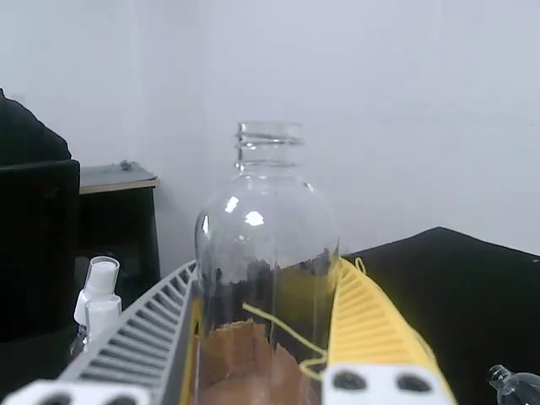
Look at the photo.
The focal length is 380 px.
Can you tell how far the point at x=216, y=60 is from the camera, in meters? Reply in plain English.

The depth is 1.252 m.

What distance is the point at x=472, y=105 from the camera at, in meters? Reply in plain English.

0.632 m from the camera.

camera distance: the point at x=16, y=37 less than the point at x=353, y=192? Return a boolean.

False

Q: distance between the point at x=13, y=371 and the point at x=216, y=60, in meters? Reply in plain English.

I get 1.074 m.

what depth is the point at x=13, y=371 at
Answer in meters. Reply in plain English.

Approximately 0.382 m.

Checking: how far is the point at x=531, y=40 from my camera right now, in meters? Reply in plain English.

Estimated at 0.549 m.

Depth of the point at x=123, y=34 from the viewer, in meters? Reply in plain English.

1.585 m or so.

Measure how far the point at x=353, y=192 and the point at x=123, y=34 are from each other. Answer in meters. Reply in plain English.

Best guess: 1.242 m.

